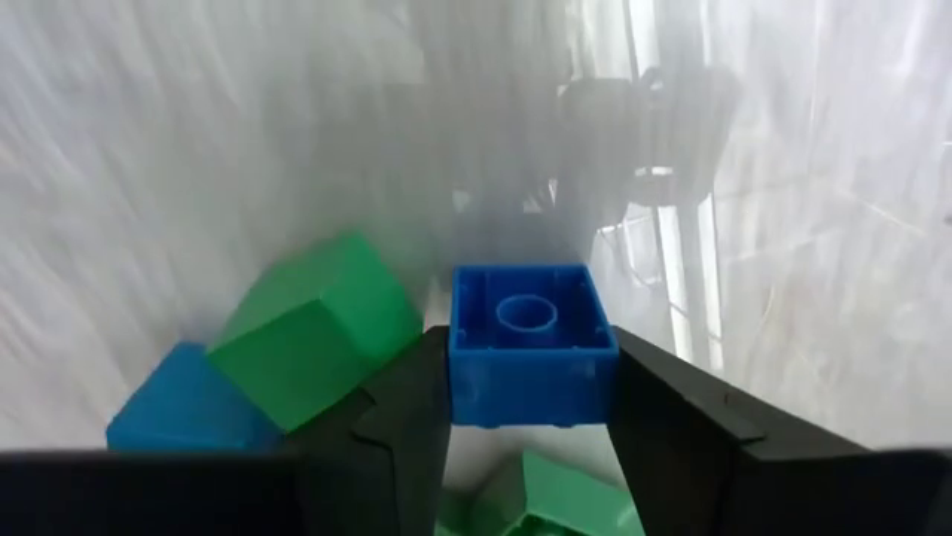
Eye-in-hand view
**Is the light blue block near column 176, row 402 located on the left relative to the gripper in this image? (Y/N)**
Y

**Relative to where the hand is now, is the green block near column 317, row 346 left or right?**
left

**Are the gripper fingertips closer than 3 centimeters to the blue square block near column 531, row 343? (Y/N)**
Y

